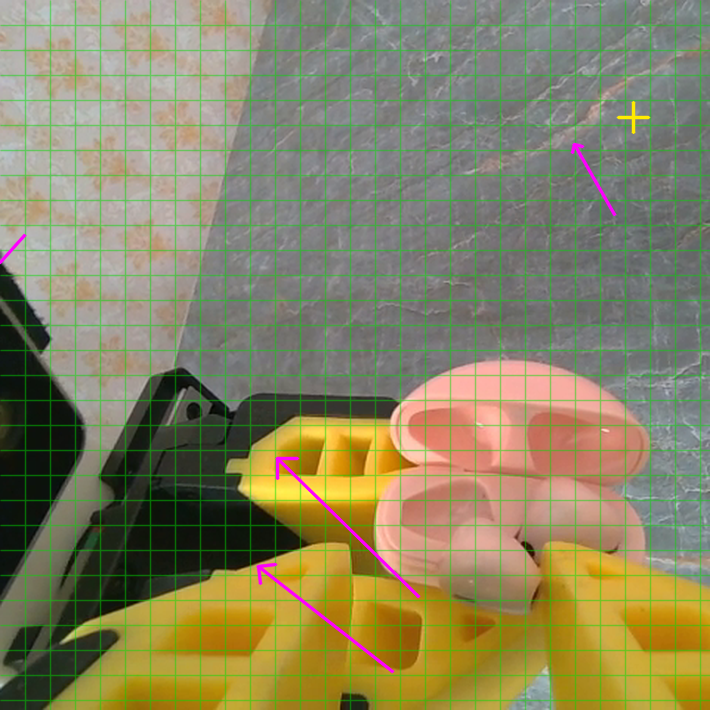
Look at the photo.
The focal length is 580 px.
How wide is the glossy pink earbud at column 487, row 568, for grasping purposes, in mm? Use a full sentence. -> The real-world width of the glossy pink earbud at column 487, row 568 is close to 16 mm.
